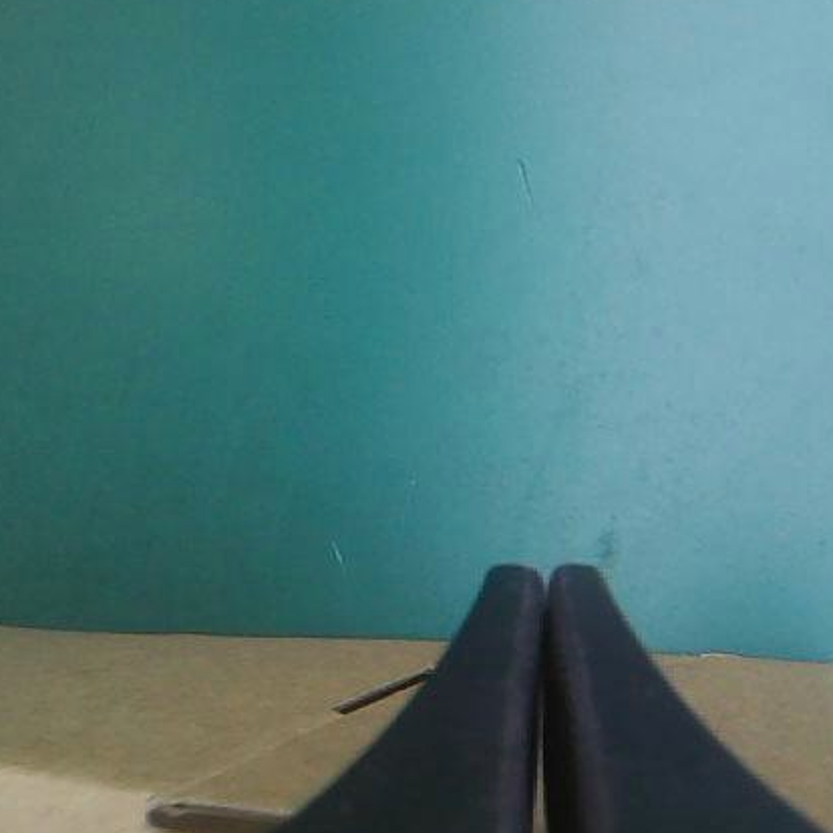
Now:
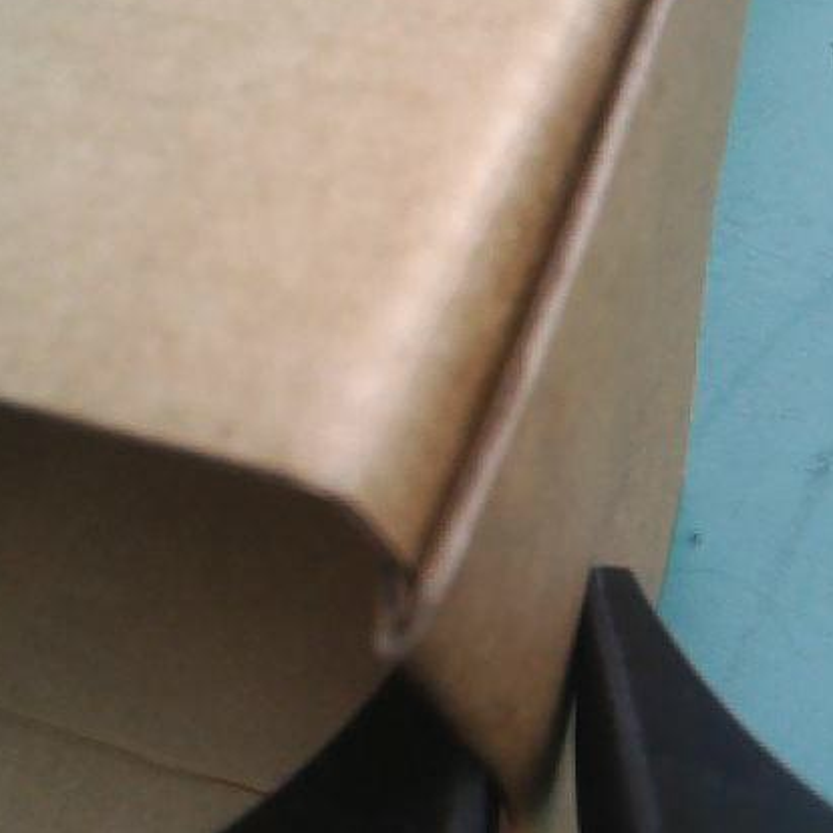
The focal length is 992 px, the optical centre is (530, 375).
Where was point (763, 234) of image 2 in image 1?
[513, 362]
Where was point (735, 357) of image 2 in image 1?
[522, 478]
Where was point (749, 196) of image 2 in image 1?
[493, 331]
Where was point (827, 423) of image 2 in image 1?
[602, 510]
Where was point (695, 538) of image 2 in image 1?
hidden
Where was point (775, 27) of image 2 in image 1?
[469, 159]
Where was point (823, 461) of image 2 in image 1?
[607, 543]
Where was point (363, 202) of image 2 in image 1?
out of view
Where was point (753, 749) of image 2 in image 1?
on the gripper
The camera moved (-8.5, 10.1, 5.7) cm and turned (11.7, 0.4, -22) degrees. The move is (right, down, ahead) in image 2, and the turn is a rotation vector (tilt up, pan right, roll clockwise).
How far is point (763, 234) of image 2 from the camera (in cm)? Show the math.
Match in image 1: (513, 362)
Lens distortion: small
Without the rotation = (513, 362) rotated by (-11.7, -0.4, 22) degrees = (473, 555)
Shift in y = 555 − 234 = 321 px
Pixels from centre = 555 − 375 = 180 px
Depth = (focal length × move down − pixels from centre × move ahead) / shift = (992 × 10.1 − 180 × 5.7) / 321 = (10019.2 − 1026) / 321 = 8993.2 / 321 = 28.0 cm
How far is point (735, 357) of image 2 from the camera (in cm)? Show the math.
Match in image 1: (522, 478)
Lens distortion: small
Without the rotation = (522, 478) rotated by (-11.7, -0.4, 22) degrees = (435, 673)
Shift in y = 673 − 357 = 316 px
Pixels from centre = 673 − 375 = 298 px
Depth = (focal length × move down − pixels from centre × move ahead) / shift = (992 × 10.1 − 298 × 5.7) / 316 = (10019.2 − 1698.6) / 316 = 8320.6 / 316 = 26.3 cm
